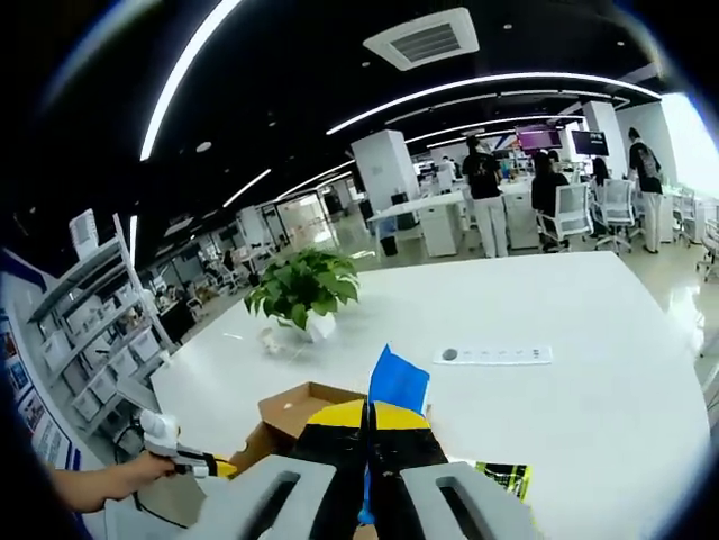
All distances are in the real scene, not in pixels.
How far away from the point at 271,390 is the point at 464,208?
3197mm

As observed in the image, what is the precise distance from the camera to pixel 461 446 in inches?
12.83

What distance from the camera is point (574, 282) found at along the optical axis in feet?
1.877

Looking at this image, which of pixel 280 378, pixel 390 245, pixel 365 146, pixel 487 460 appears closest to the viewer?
pixel 487 460

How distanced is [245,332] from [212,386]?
40.5cm

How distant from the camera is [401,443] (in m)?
0.068

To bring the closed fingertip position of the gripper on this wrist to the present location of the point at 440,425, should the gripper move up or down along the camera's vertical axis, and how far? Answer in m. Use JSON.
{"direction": "down", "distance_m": 0.199}

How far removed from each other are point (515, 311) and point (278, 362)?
77.7cm

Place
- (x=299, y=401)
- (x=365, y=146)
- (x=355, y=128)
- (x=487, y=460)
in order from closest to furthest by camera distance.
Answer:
(x=487, y=460)
(x=299, y=401)
(x=355, y=128)
(x=365, y=146)

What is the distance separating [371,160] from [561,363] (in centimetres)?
577.8

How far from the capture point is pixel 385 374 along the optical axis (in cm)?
13.0

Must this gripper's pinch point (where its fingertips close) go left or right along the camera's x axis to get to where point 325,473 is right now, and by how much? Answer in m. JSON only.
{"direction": "left", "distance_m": 0.023}

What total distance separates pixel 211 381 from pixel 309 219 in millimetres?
5429

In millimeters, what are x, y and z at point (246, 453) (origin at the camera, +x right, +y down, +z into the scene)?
(-244, 325, 344)

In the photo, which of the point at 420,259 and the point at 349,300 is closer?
the point at 349,300

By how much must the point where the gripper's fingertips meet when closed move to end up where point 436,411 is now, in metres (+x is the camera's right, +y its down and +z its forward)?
(0.121, 0.184, 0.288)

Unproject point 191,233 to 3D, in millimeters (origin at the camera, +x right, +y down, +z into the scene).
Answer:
(-4731, -1517, 4904)

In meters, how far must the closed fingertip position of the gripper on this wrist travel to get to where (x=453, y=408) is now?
0.363

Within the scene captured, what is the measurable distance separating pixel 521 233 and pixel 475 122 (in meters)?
4.206

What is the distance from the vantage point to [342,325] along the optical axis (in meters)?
0.853

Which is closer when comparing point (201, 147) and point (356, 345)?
point (356, 345)

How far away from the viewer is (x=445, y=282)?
2.925 feet

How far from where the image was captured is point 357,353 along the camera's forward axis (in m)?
0.672

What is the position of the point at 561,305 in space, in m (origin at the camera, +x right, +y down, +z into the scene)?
(0.551, 0.043, 0.521)

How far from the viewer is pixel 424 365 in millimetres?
548

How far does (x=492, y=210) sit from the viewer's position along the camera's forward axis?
2.390 meters

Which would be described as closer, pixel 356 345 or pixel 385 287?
pixel 356 345
